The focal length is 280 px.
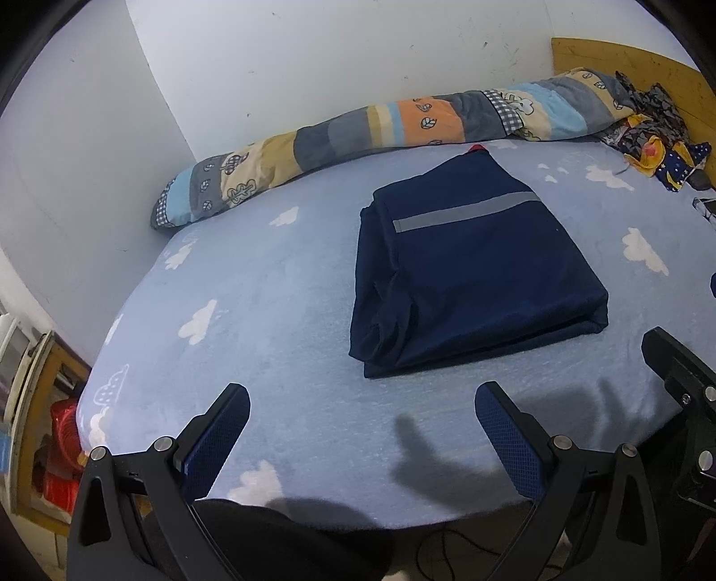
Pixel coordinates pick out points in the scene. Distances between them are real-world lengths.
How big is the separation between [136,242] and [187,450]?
3.452ft

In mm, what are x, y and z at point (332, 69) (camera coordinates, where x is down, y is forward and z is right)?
(-1037, 914, -120)

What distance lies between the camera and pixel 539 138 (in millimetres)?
617

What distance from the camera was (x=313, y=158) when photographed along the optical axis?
77.2 cm

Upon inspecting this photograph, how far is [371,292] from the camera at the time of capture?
0.928ft

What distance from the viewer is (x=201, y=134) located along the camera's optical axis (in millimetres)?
1041

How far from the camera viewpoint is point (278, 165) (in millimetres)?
786

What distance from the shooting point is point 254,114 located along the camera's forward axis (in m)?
1.022

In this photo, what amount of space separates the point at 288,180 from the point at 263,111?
1.956 ft

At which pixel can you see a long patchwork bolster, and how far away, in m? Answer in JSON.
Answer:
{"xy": [403, 130], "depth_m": 0.711}

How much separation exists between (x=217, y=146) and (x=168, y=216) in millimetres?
531

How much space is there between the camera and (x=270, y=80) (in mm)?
917

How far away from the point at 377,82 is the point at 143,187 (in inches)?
43.58

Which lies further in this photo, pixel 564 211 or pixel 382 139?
pixel 382 139

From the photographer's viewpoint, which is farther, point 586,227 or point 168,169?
point 168,169

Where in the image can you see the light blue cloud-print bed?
(269,286)

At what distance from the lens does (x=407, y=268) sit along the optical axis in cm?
28.5

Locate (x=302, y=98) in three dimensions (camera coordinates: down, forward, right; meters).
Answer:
(-0.931, 0.999, -0.260)

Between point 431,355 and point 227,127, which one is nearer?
point 431,355

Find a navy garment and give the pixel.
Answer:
(475, 268)
